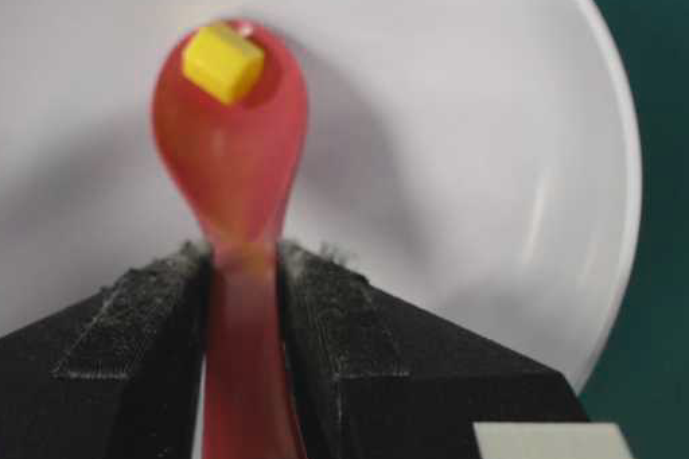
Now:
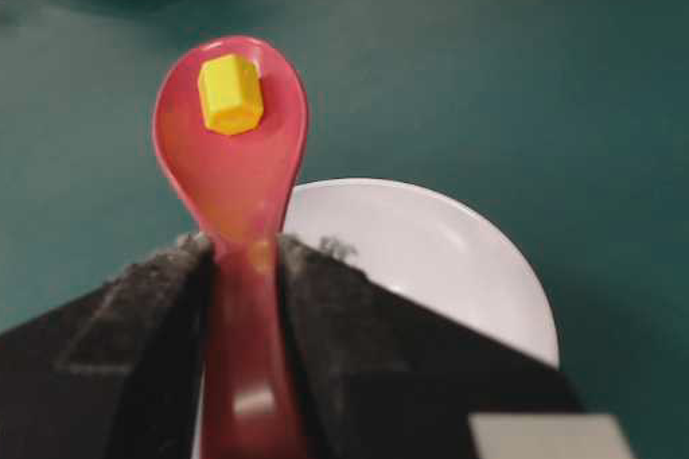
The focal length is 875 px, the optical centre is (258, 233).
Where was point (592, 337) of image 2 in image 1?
[648, 92]
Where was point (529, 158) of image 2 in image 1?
out of view
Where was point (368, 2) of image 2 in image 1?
out of view
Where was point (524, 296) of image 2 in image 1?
[583, 70]
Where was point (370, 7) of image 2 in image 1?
out of view
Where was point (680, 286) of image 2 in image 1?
out of view
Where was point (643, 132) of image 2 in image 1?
out of view
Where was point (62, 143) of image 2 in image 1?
out of view
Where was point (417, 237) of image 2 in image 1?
out of view
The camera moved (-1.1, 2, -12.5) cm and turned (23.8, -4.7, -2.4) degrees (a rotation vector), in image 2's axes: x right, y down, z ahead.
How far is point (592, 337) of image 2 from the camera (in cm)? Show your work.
Match in image 1: (648, 92)
Lens distortion: small
Corrected for the turn = (648, 92) rotated by (-23.8, 4.7, 2.4) degrees = (747, 483)
Shift in x = 747 - 592 = 155 px
Pixels from centre = 747 - 258 = 489 px
Depth = (focal length * move right - pixels from centre * move ahead) / shift = (875 * (-1.1) - 489 * (-12.5)) / 155 = (-962.5 - (-6112.5)) / 155 = 5150 / 155 = 33.2 cm
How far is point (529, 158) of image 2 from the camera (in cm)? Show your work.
Match in image 1: out of view, so can't triangulate
Depth by eye ≈ 39.8 cm
